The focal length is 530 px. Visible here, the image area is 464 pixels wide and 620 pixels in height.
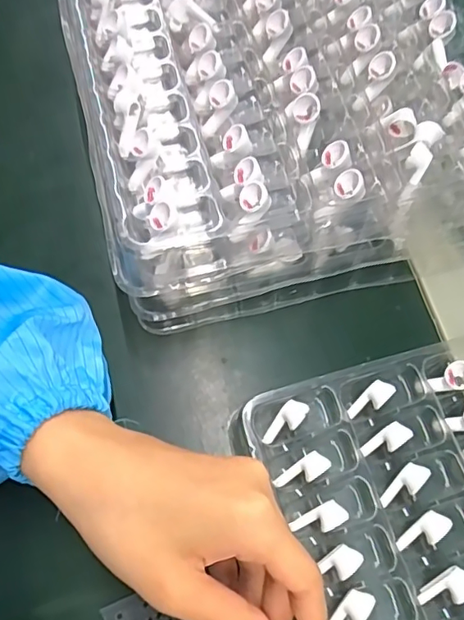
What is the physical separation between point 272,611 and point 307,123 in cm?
25.3

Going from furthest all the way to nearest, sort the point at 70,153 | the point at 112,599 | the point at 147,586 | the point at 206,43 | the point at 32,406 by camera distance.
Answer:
1. the point at 70,153
2. the point at 206,43
3. the point at 112,599
4. the point at 32,406
5. the point at 147,586

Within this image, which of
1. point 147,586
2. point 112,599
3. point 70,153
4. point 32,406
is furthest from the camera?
point 70,153

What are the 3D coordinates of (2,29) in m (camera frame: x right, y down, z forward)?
(-0.187, -0.226, 0.448)

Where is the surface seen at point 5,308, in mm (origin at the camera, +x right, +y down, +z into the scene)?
(-117, 0, 273)

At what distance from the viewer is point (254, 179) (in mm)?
277

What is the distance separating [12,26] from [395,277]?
371 millimetres

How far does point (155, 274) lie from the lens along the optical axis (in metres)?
0.287

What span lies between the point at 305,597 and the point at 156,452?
85mm

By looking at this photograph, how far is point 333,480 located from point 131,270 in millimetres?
151

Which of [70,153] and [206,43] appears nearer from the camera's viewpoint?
[206,43]

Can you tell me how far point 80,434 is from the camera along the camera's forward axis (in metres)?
0.216

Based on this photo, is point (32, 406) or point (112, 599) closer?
point (32, 406)

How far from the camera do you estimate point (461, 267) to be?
1.147ft

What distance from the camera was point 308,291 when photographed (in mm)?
333

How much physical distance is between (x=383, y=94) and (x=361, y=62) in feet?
0.087

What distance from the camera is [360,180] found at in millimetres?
276

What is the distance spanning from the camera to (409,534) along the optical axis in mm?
260

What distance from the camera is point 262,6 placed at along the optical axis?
34.7 centimetres

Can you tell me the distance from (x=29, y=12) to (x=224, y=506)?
0.442 meters

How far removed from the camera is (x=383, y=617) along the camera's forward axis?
24.1cm

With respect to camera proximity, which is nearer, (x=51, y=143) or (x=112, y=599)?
(x=112, y=599)

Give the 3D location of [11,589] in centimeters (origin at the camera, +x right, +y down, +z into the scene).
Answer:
(-11.1, 14.0, 25.6)
